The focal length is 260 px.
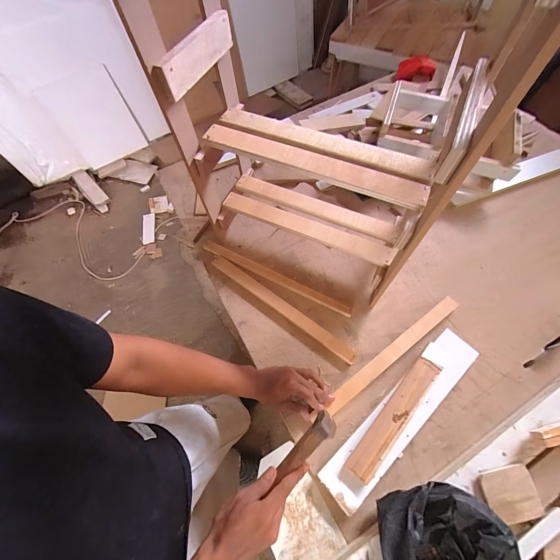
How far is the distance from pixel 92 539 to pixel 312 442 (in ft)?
0.95

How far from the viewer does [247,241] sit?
738 mm

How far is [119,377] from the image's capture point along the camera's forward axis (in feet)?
1.17

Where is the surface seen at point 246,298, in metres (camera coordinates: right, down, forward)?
(-0.087, 0.047, 0.676)

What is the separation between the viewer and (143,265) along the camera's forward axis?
156.9 cm

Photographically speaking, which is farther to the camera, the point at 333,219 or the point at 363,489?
the point at 333,219

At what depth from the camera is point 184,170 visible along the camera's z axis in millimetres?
878

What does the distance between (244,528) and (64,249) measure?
1899 millimetres

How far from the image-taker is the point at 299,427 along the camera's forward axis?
1.780 ft

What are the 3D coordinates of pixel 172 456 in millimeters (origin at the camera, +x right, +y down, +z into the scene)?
(-187, 309, 462)

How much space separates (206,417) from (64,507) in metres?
0.39

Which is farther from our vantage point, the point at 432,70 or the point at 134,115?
the point at 134,115

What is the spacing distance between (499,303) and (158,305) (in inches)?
56.57

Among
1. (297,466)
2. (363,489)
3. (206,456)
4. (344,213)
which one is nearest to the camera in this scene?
(297,466)

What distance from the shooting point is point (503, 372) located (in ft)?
1.88

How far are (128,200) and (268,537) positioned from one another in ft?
6.37

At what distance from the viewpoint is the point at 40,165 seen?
68.03 inches

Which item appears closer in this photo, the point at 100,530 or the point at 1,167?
the point at 100,530

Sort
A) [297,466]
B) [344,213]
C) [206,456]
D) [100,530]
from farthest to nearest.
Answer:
[344,213] → [206,456] → [297,466] → [100,530]

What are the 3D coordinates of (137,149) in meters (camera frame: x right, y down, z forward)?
(-1.009, -0.920, 1.870)

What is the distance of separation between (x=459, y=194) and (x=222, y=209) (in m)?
0.69

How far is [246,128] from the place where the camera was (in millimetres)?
534

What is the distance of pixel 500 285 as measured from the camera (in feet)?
2.17
